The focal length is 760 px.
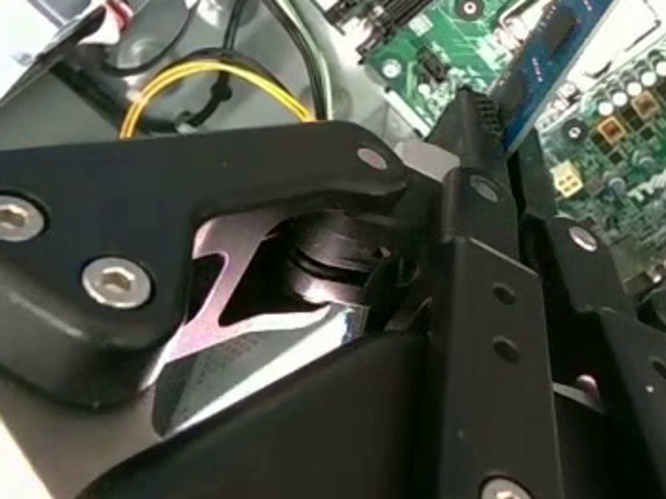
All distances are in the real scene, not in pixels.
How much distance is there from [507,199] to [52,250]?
75mm

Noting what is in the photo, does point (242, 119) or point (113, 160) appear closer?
point (113, 160)

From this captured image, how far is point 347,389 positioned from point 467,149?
70 millimetres

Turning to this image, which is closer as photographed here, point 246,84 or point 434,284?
point 434,284

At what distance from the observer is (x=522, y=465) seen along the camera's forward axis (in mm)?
72

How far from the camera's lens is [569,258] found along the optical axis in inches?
4.57

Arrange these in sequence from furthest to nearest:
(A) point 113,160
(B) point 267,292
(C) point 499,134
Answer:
(C) point 499,134, (B) point 267,292, (A) point 113,160

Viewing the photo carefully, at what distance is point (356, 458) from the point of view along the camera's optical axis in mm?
75

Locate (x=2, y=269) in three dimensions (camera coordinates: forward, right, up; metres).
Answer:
(0.075, -0.031, -0.002)

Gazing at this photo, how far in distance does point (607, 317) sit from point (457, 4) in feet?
0.760

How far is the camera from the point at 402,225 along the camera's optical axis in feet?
0.379

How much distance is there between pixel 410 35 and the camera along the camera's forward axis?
31.6 centimetres

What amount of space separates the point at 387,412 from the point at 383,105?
0.905 ft

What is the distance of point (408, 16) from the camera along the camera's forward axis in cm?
30.5

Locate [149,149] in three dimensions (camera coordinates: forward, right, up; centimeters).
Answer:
(9.6, -2.2, 1.2)

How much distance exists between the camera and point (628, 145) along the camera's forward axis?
1.081 ft

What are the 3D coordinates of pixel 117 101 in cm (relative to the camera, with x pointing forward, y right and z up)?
(36.2, -10.0, 6.9)

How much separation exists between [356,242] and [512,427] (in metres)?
0.046

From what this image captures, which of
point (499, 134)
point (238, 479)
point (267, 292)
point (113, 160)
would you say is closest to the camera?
point (238, 479)

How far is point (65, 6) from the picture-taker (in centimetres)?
18.6

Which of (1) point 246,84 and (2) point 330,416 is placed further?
(1) point 246,84

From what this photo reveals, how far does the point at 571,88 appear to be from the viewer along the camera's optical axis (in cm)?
31.4
